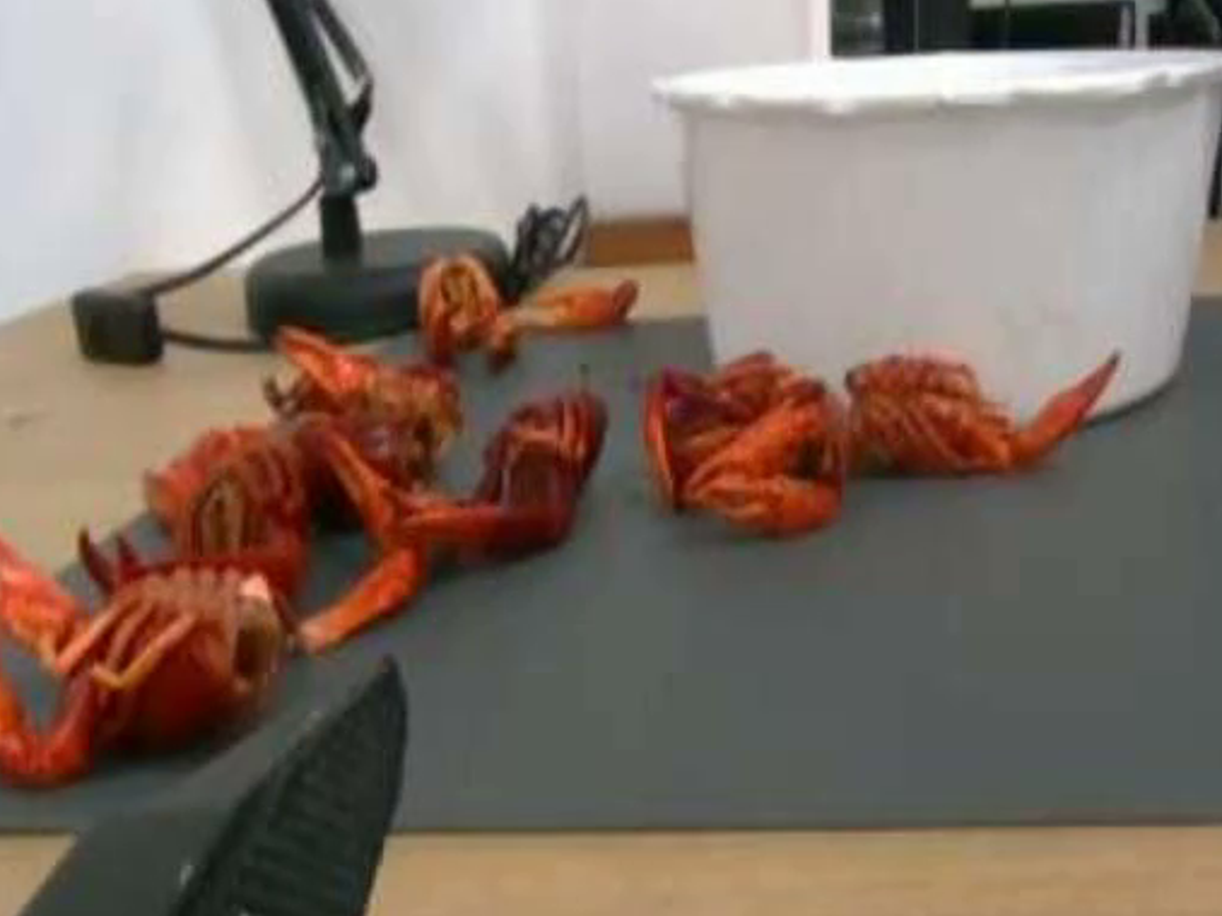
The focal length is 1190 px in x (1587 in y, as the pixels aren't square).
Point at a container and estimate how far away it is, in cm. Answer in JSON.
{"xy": [984, 208], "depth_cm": 36.9}
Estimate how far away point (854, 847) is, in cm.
21.7
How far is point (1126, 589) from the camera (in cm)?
30.0
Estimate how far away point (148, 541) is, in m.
0.364
